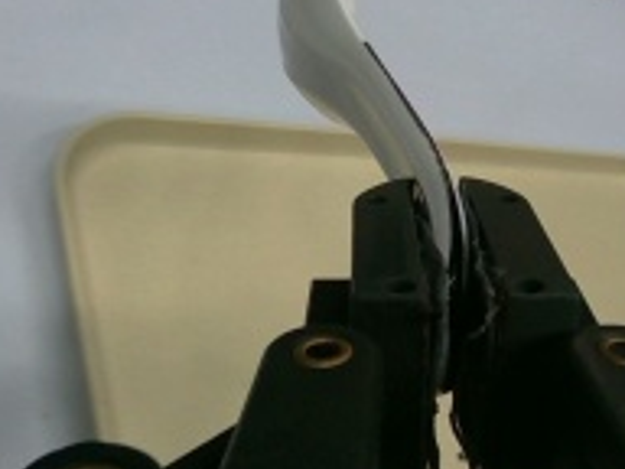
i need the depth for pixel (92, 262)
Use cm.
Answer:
23.8 cm
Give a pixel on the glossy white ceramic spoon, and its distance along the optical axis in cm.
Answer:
(353, 56), 11.8 cm
